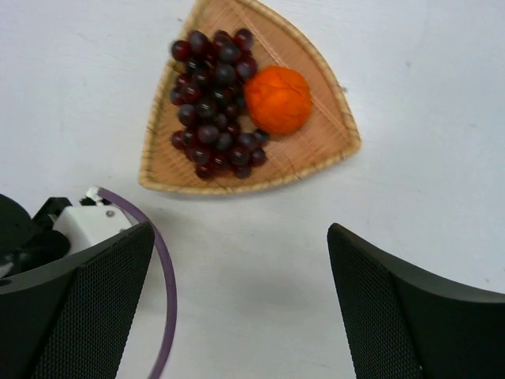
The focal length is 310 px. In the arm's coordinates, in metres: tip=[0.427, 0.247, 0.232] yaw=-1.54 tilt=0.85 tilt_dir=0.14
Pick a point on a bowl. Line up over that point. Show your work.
Bowl: pixel (324, 144)
Where the gripper would land: (271, 200)
Offset right in the image ≈ 0.057 m
Offset up in the image ≈ 0.060 m
Image right, in the arm's axes = (cos(yaw), sin(yaw)) = (cos(-1.54), sin(-1.54)) = (0.031, -1.000)
Image up, in the arm's axes = (-sin(yaw), cos(yaw)) = (1.000, 0.031)
Move = offset right × image right + offset up × image up = 0.057 × (0.031, -1.000) + 0.060 × (1.000, 0.031) = (0.062, -0.055) m
New position = tip + move = (0.427, 0.247) + (0.062, -0.055) = (0.489, 0.192) m
Distance to move = √(0.062² + (-0.055)²) = 0.083 m
Lined up before moving (within 0.02 m)? 0.083 ≥ 0.02, so no
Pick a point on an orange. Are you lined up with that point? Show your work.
Orange: pixel (277, 99)
Where the gripper would land: (271, 200)
Offset right in the image ≈ 0.010 m
Offset up in the image ≈ 0.097 m
Image right, in the arm's axes = (cos(yaw), sin(yaw)) = (cos(-1.54), sin(-1.54)) = (0.031, -1.000)
Image up, in the arm's axes = (-sin(yaw), cos(yaw)) = (1.000, 0.031)
Move = offset right × image right + offset up × image up = 0.010 × (0.031, -1.000) + 0.097 × (1.000, 0.031) = (0.097, -0.007) m
New position = tip + move = (0.427, 0.247) + (0.097, -0.007) = (0.524, 0.240) m
Distance to move = √(0.097² + (-0.007)²) = 0.097 m
Lined up (within 0.02 m)? 0.097 ≥ 0.02, so no
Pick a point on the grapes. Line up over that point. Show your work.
Grapes: pixel (212, 103)
Where the gripper would land: (271, 200)
Offset right in the image ≈ -0.048 m
Offset up in the image ≈ 0.093 m
Image right, in the arm's axes = (cos(yaw), sin(yaw)) = (cos(-1.54), sin(-1.54)) = (0.031, -1.000)
Image up, in the arm's axes = (-sin(yaw), cos(yaw)) = (1.000, 0.031)
Move = offset right × image right + offset up × image up = -0.048 × (0.031, -1.000) + 0.093 × (1.000, 0.031) = (0.092, 0.051) m
New position = tip + move = (0.427, 0.247) + (0.092, 0.051) = (0.519, 0.298) m
Distance to move = √(0.092² + 0.051²) = 0.105 m
Lined up before moving (within 0.02 m)? 0.105 ≥ 0.02, so no
